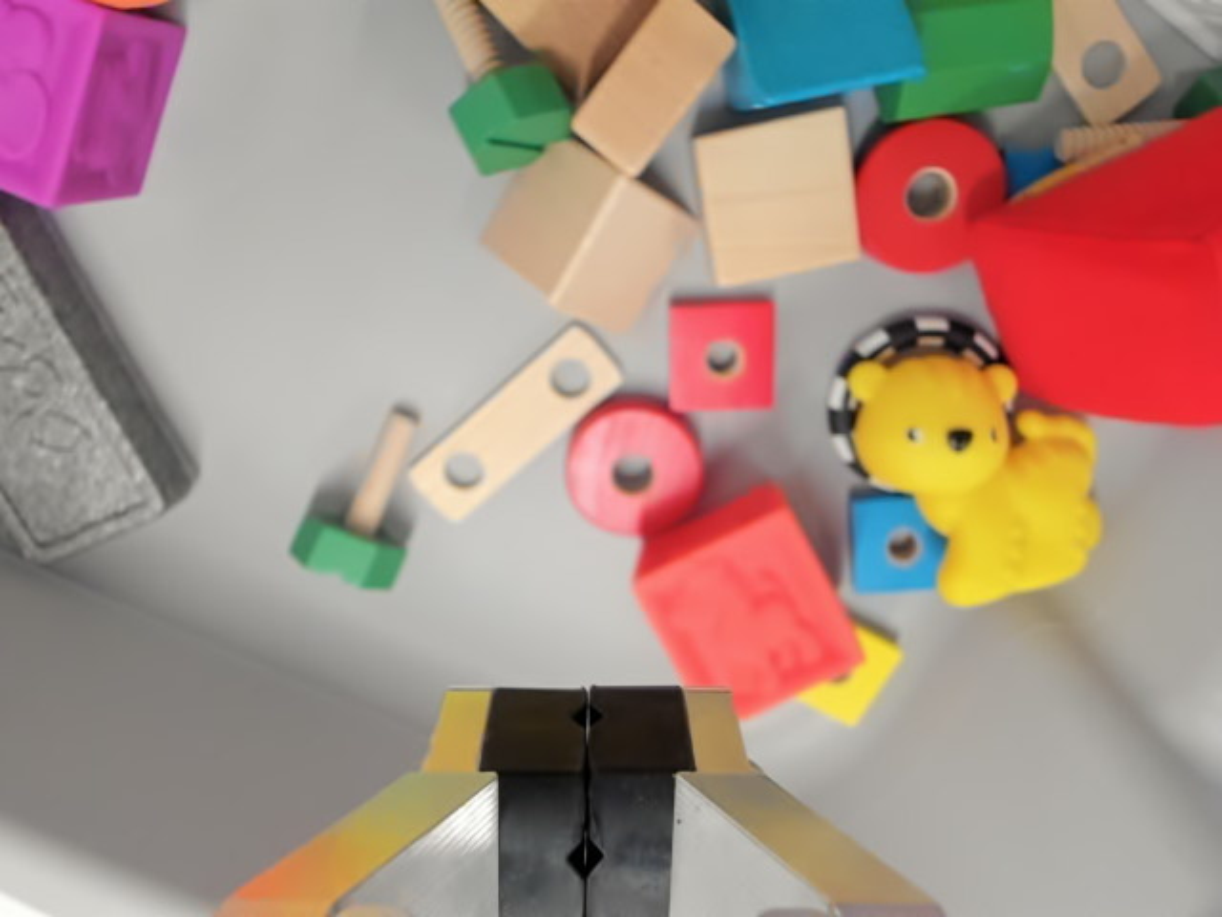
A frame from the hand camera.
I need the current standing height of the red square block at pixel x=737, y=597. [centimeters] ~6.0 cm
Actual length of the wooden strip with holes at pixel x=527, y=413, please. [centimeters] ~8.1 cm
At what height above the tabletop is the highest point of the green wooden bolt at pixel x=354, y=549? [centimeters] ~3.0 cm
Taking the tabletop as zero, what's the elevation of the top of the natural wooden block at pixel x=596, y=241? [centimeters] ~3.0 cm
